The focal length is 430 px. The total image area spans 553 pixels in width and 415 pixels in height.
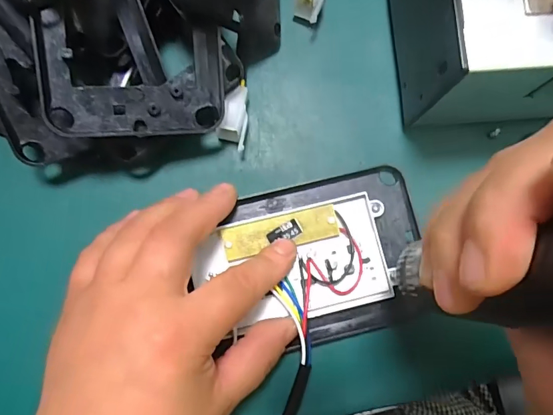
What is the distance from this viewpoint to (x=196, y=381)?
181 millimetres

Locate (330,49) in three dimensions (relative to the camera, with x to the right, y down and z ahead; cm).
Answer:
(3.3, -9.7, 26.4)

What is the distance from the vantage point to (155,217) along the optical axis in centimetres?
21.7

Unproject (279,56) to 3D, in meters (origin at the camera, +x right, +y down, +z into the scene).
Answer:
(0.002, -0.093, 0.263)

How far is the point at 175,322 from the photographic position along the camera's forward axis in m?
0.180

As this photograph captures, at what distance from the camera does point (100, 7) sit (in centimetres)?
24.1

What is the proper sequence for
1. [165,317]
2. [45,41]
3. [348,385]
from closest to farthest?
[165,317]
[45,41]
[348,385]

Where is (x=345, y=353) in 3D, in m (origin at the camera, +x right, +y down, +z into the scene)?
(0.039, 0.083, 0.242)

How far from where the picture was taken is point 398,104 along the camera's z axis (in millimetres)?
256

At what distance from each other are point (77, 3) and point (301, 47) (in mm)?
128

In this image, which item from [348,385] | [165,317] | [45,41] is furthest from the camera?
[348,385]

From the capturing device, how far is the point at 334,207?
0.244m

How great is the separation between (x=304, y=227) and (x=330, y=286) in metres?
0.035

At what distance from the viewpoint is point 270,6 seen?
0.253 metres

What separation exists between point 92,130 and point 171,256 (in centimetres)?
7.9

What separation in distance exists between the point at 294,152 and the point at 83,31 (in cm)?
13.5

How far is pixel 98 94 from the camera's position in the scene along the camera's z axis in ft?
0.710

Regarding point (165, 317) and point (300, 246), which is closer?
point (165, 317)

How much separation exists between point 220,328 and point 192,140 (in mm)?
112

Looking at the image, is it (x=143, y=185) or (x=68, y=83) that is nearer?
(x=68, y=83)

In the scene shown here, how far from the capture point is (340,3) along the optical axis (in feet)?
0.873

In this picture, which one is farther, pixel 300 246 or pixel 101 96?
pixel 300 246

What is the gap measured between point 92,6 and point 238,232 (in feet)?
0.489
